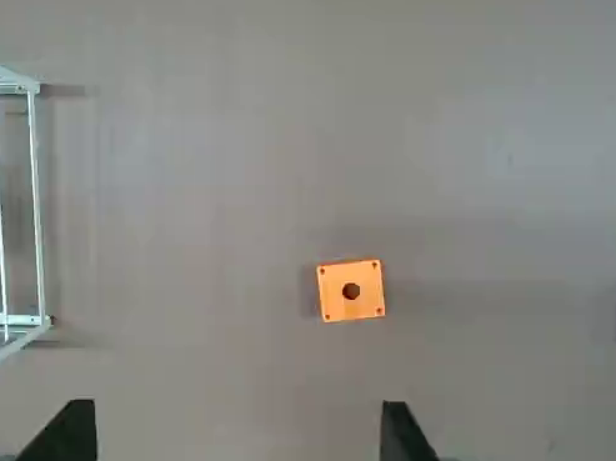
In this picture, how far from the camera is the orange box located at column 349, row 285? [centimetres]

around 59.8 cm

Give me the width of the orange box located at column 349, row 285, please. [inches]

around 3.1 in

